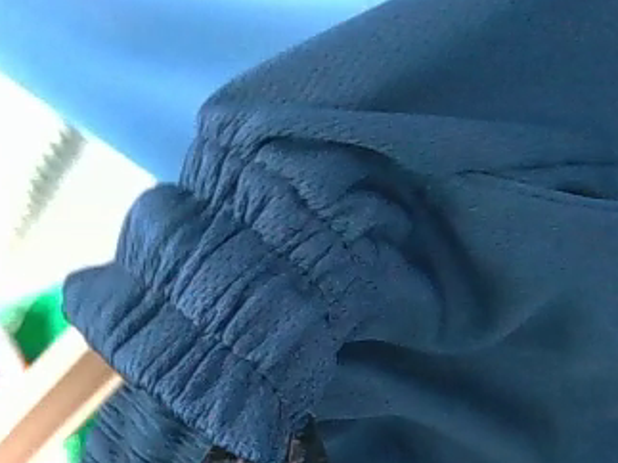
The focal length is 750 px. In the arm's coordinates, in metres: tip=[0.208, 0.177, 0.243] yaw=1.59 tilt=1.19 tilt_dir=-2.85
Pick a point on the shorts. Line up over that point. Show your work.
Shorts: pixel (534, 247)
Spot straight below the gripper: (394, 450)
Gap right in the image: about 0.041 m
Gap up in the image: about 0.043 m
Image right, in the arm's axes = (cos(yaw), sin(yaw)) = (cos(1.59), sin(1.59)) = (-0.019, 1.000)
Image up, in the arm's axes = (-sin(yaw), cos(yaw)) = (-1.000, -0.019)
Move = gap right * image right + gap up * image up = 0.041 * (-0.019, 1.000) + 0.043 * (-1.000, -0.019) = (-0.044, 0.040) m
Target = tip + move = (0.208, 0.177) + (-0.044, 0.040) = (0.164, 0.217) m
Distance to move = sqrt((-0.044)^2 + 0.040^2) = 0.059 m
Lined up before moving (within 0.02 m)? 0.059 >= 0.02, so no
